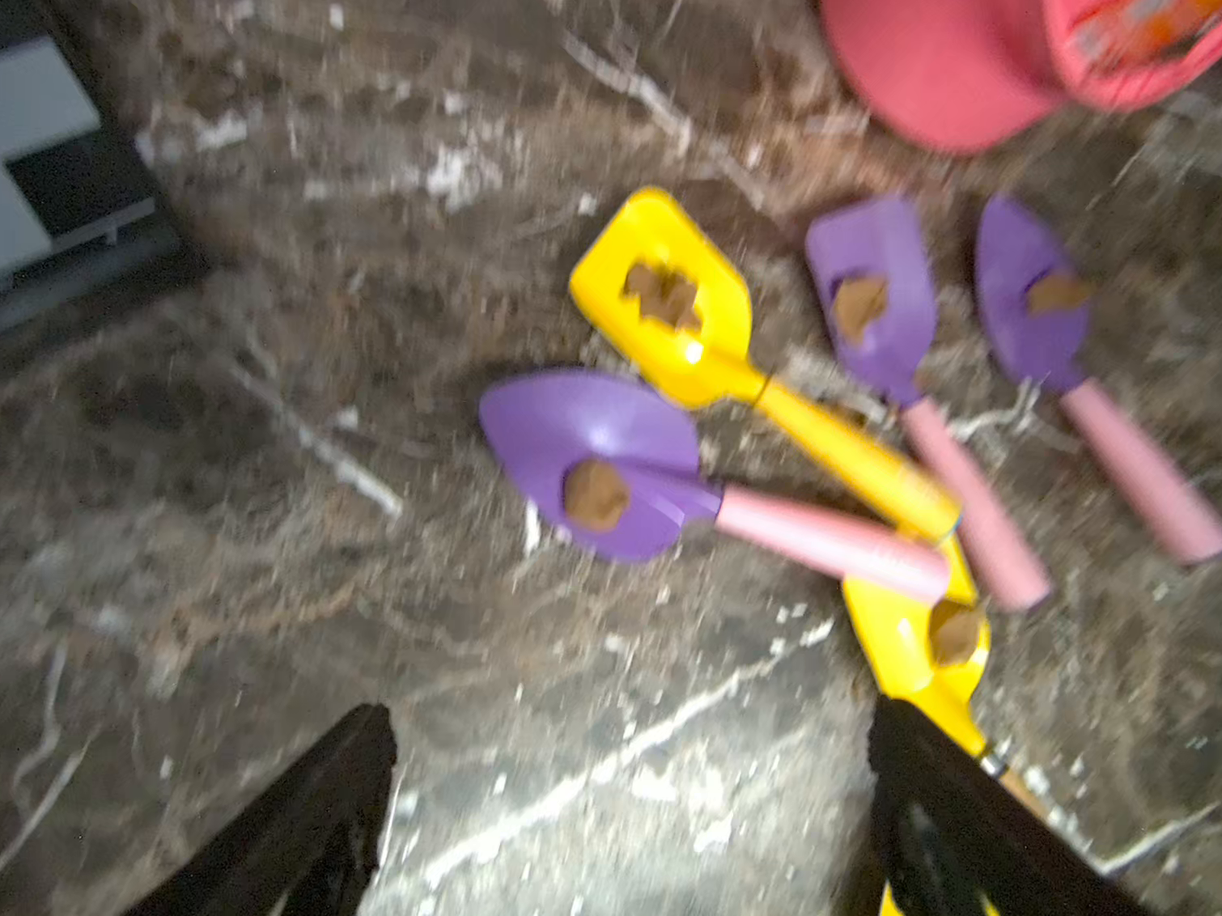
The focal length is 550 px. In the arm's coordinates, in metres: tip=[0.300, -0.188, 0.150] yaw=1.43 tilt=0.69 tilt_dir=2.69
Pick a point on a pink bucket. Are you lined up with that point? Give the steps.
Pink bucket: pixel (973, 34)
Going straight down, the gripper lands at: (540, 609)
Error right in the picture ≈ 0.190 m
Error up in the picture ≈ 0.244 m
Picture right, in the arm's axes = (cos(yaw), sin(yaw)) = (cos(1.43), sin(1.43)) = (0.140, 0.990)
Picture up, in the arm's axes = (-sin(yaw), cos(yaw)) = (-0.990, 0.140)
Move = error right × picture right + error up × picture up = 0.190 × (0.140, 0.990) + 0.244 × (-0.990, 0.140) = (-0.215, 0.222) m
Target = tip + move = (0.300, -0.188) + (-0.215, 0.222) = (0.085, 0.034) m
Distance to move = √((-0.215)² + 0.222²) = 0.309 m
Lined up (within 0.02 m)? 0.309 ≥ 0.02, so no
